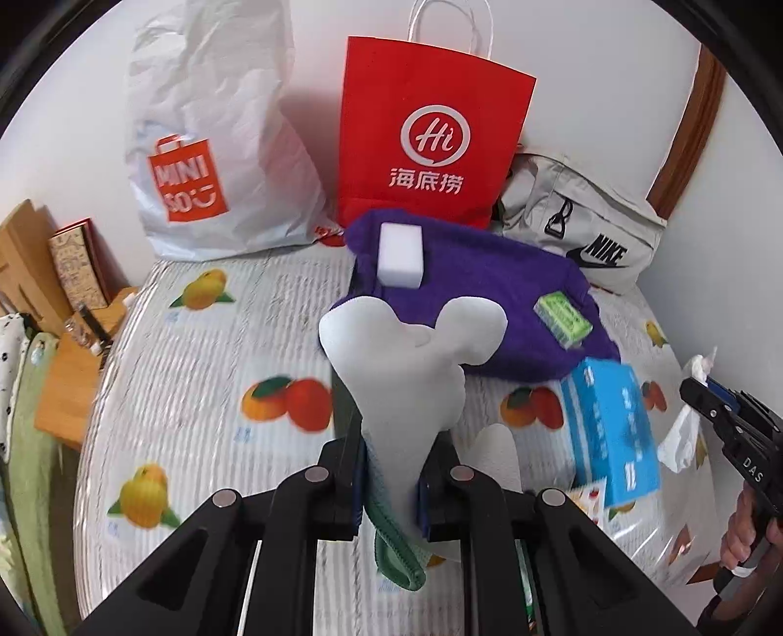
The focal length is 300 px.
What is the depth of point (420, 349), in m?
0.106
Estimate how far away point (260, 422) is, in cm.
24.0
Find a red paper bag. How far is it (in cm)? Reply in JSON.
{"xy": [430, 120], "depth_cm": 28.1}
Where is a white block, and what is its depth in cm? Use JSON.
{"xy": [401, 250], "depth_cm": 33.5}
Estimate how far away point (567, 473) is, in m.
0.246
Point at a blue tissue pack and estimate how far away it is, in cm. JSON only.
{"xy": [612, 442], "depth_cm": 20.9}
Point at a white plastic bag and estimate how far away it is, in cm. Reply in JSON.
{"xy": [224, 179], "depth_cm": 23.2}
